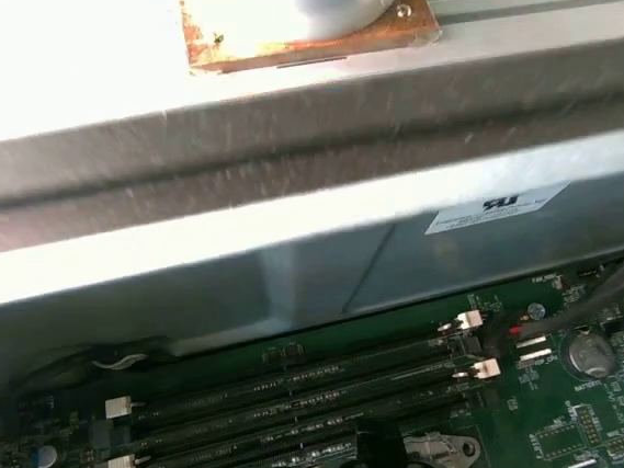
Need depth of the spot at pixel column 9, row 464 from the camera. -> 6.6 in
At what distance from the camera does the spot at pixel column 570, row 292 appear? -> 8.0 in
How much is the distance from the spot at pixel column 521, row 368 to the spot at pixel column 38, row 465? -> 7.8 in
Relative to the camera, is the spot at pixel column 21, row 413 farther off than the spot at pixel column 66, row 304? Answer yes or no. -> Yes
Is the spot at pixel column 521, row 368 located more distant from the camera compared to the spot at pixel column 38, row 465? Answer yes or no. -> Yes
In this picture, how far from the camera is the spot at pixel column 309, row 349? -> 7.4 in
